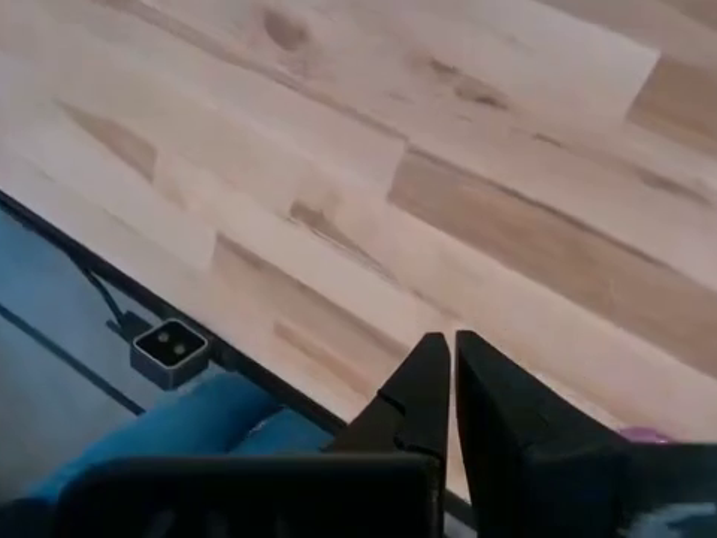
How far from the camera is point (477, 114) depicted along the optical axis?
26.3cm

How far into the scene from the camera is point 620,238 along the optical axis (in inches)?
9.74

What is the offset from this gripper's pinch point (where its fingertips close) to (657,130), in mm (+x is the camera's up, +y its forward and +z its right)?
(87, 116, 126)

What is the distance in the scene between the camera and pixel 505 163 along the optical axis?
0.868ft

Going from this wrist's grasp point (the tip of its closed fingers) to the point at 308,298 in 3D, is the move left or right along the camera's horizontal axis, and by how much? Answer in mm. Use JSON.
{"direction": "left", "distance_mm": 57}

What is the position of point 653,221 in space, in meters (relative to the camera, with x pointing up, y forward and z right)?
(0.024, 0.237, 0.153)

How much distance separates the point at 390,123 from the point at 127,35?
0.713 ft

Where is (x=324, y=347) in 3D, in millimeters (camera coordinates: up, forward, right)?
(-60, 375, -25)

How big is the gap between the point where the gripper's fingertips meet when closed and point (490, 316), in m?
0.202

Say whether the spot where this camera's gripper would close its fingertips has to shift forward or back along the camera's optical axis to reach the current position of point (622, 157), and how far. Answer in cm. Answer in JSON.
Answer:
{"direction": "forward", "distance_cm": 12.7}

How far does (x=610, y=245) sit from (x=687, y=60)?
95 mm

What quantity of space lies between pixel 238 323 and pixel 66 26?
264 millimetres

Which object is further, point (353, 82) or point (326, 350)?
point (326, 350)

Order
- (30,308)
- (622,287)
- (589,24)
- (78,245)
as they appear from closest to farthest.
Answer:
(589,24) < (622,287) < (78,245) < (30,308)

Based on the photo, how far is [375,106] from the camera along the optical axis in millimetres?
291

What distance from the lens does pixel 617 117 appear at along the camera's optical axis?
0.230 meters

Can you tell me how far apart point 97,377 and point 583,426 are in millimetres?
2527

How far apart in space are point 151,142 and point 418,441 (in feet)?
1.278

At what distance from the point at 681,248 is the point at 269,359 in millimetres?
308

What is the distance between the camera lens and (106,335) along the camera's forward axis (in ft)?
6.863

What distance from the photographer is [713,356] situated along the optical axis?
0.243m

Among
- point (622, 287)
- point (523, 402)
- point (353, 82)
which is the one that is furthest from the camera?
point (353, 82)

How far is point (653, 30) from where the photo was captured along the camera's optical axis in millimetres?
211

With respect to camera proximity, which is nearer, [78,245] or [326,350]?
[326,350]

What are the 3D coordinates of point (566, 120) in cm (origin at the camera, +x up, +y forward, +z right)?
(7.7, 24.2, 10.8)

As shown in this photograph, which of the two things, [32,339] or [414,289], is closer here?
[414,289]

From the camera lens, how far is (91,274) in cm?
48.5
